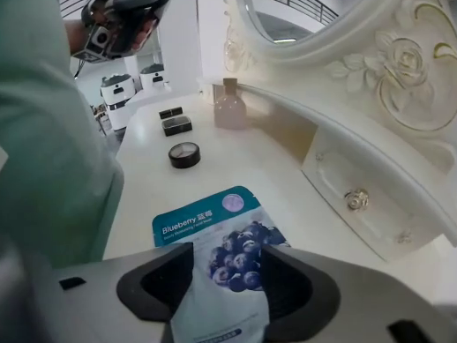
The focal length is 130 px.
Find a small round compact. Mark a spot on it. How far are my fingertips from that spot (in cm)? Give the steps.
Where the fingertips would meet: at (215, 243), depth ≈ 10.7 cm
Small round compact: at (183, 155), depth ≈ 19.3 cm
Ahead = object depth - fingertip depth = 19.3 - 10.7 = 8.6 cm
Right of the fingertips ≈ -5.3 cm
Down from the fingertips ≈ -9.1 cm
Total distance = √(ahead² + right² + down²) = √(8.6² + (-5.3)² + (-9.1)²) = 13.6 cm
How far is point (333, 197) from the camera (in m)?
0.13
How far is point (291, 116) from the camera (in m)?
0.26
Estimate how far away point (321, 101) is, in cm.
19.7
